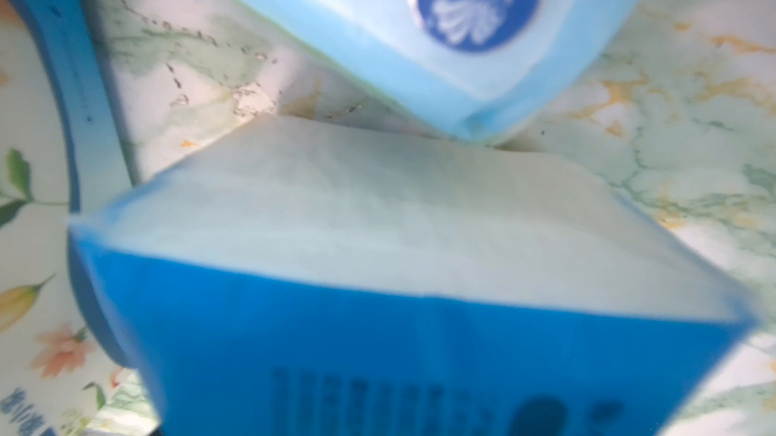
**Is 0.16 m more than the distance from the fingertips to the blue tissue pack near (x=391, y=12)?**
yes

